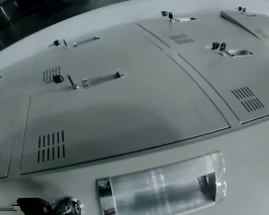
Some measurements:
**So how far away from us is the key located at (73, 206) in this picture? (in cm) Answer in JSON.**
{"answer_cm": 10}

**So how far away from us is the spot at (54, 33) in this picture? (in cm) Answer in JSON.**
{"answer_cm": 63}

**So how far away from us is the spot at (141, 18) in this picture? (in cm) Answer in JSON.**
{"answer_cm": 75}

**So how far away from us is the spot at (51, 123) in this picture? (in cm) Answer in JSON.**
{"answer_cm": 30}

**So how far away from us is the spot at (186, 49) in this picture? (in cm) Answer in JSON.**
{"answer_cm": 50}

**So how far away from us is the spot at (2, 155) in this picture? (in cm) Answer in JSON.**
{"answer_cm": 24}

